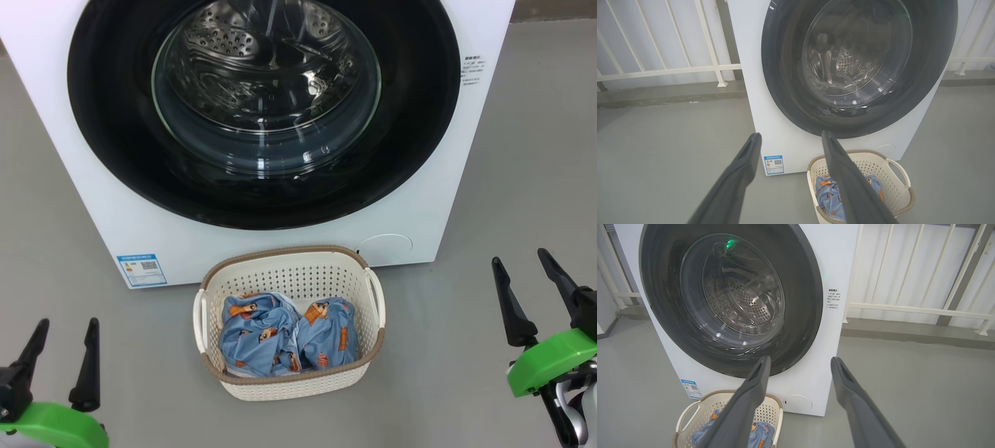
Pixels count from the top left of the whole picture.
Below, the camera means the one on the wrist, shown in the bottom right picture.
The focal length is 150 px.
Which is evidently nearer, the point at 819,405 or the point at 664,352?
the point at 819,405

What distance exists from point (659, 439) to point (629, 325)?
1.328 metres

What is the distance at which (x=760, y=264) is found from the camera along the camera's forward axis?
0.377 meters

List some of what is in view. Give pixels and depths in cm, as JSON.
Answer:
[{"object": "basket", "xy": [702, 404], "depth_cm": 50.3}, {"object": "clothes", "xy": [760, 435], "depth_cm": 45.9}, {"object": "white railing", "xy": [911, 307], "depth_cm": 116.5}, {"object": "door", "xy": [659, 301], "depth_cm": 40.8}]

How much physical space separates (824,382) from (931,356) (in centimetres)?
93.7

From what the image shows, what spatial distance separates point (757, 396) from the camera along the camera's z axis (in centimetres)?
8.4

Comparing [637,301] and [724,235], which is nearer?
[724,235]

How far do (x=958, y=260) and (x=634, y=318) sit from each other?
8.780 feet

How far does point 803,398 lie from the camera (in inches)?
21.27

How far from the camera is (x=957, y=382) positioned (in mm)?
761

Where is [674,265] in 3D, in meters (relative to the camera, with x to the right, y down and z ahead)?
(-0.301, -0.176, 0.376)

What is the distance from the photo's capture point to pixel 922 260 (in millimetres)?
1044

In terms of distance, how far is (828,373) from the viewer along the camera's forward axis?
47.4 cm

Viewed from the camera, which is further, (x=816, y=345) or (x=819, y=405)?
(x=819, y=405)

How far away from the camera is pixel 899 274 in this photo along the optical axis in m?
1.124

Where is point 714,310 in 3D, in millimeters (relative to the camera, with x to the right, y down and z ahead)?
(-250, -76, 479)

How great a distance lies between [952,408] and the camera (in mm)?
624

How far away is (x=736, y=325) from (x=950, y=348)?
143.7 cm
